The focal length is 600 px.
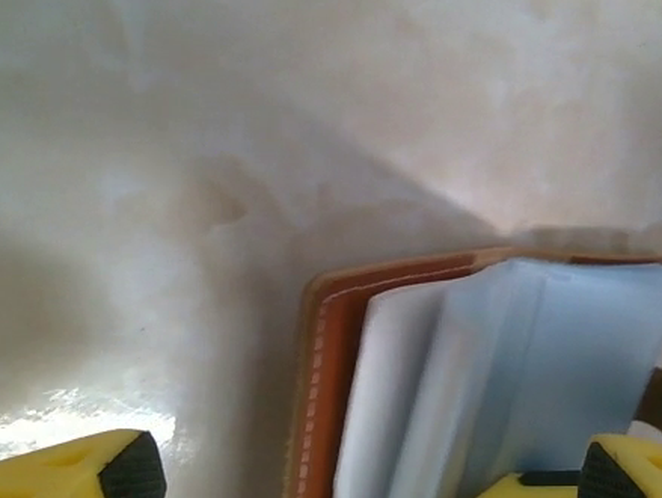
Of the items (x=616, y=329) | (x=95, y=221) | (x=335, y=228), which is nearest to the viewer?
(x=95, y=221)

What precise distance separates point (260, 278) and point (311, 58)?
46mm

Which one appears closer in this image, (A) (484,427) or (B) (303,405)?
(B) (303,405)

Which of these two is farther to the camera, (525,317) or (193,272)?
(525,317)

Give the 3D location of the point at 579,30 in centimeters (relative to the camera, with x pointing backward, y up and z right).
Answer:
(-15.1, 5.7, 6.5)

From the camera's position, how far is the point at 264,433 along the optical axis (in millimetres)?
136

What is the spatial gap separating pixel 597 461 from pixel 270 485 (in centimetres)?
8.2

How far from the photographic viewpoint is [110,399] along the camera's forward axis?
0.383 feet

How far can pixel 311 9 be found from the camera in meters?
0.12

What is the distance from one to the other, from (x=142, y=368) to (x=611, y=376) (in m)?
0.14

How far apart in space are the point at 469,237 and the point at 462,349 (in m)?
0.03

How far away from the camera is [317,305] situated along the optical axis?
12.4 cm

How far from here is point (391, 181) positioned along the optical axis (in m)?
0.14

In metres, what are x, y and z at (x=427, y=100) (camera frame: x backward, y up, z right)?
(-0.134, 0.034, 0.022)

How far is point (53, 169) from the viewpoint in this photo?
0.10m

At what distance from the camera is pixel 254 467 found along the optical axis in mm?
138

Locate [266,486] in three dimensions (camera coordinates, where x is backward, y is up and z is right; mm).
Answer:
(-141, -56, -15)

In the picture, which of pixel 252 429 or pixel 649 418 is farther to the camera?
pixel 649 418

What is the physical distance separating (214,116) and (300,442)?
68mm

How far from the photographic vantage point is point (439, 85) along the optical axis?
134 millimetres

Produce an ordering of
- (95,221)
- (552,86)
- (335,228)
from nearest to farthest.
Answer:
(95,221)
(335,228)
(552,86)

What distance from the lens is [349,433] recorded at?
0.420 feet

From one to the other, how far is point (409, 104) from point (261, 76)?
1.40 inches
